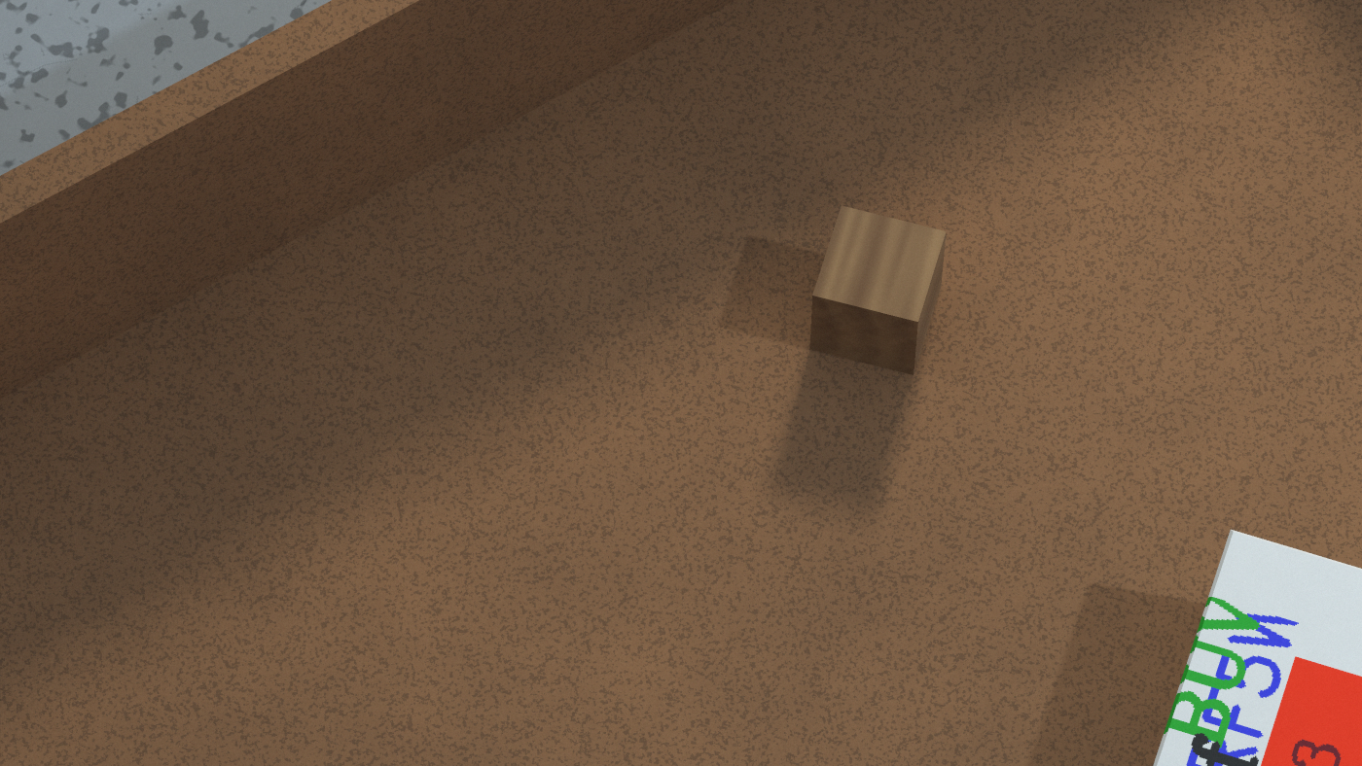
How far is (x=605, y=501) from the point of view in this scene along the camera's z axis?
1.189m

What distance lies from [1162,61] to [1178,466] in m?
0.112

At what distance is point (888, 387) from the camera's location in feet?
3.951

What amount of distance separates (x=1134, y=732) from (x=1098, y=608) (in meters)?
0.032

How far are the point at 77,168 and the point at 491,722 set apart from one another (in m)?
0.156

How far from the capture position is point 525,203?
1.229m

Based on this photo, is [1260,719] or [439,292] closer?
[1260,719]

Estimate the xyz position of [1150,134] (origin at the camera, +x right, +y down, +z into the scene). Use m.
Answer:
(0.114, -0.060, 1.238)

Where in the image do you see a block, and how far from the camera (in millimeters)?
(877,290), 1188 millimeters

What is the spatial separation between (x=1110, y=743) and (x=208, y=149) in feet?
0.806

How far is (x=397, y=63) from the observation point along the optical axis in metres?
1.187

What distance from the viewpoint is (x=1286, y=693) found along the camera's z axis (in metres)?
1.123

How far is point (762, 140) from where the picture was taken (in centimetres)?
123.7

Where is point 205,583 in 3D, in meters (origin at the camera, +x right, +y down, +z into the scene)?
(-0.109, 0.046, 1.179)

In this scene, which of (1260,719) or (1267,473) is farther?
(1267,473)

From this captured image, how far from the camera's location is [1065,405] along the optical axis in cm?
120.2

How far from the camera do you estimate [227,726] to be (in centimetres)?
116.1
